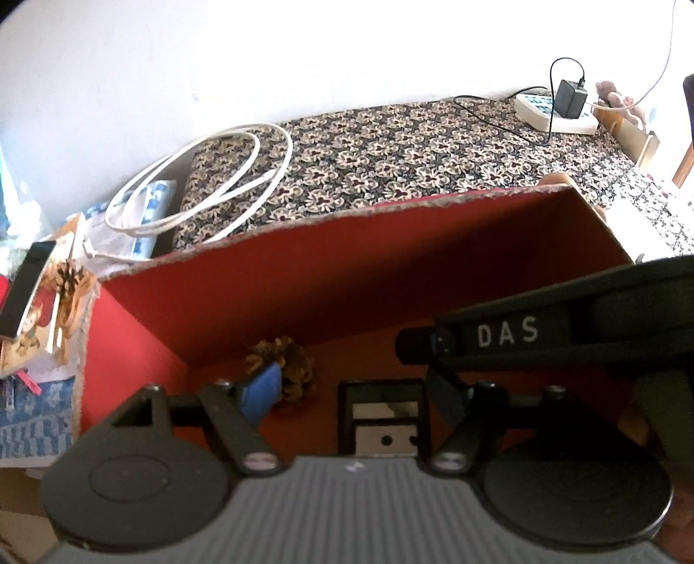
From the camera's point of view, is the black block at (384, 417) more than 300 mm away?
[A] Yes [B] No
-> B
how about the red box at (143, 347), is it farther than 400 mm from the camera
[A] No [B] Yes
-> A
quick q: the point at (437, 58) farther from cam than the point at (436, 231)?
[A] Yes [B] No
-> A
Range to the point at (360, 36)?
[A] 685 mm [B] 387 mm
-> B
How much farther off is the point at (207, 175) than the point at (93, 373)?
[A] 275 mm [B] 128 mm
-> A
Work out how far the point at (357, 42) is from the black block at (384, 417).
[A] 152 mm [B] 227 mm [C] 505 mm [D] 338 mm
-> C
